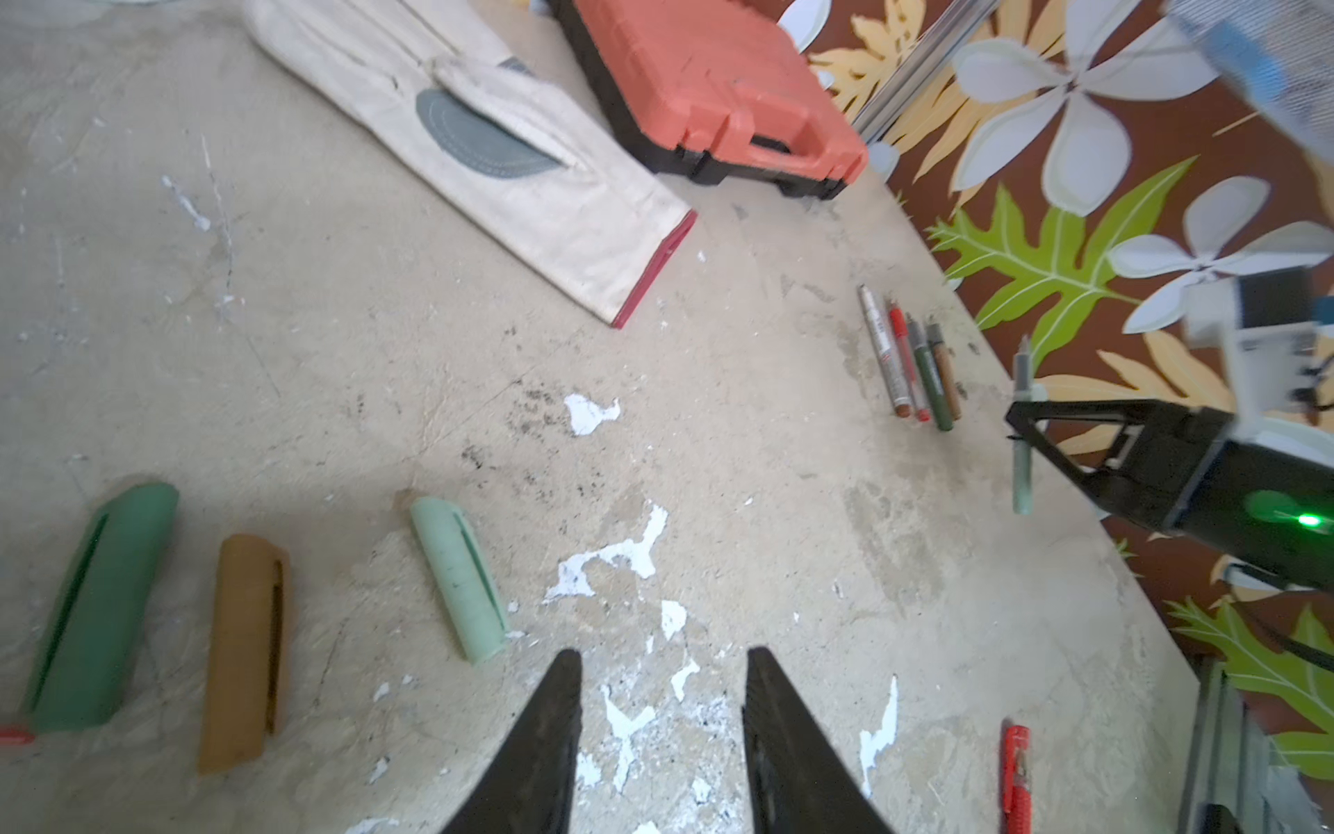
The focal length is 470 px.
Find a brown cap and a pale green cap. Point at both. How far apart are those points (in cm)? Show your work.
Brown cap: at (245, 650), depth ≈ 13.0 cm
Pale green cap: at (459, 577), depth ≈ 16.2 cm
Gap in the image plane ≈ 4.7 cm
Depth gap = 16.2 - 13.0 = 3.2 cm
Total distance = √(gap in the image plane² + depth gap²) = √(4.7² + 3.2²) = 5.7 cm
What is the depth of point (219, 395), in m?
0.160
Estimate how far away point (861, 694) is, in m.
0.243
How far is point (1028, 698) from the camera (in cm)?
31.2
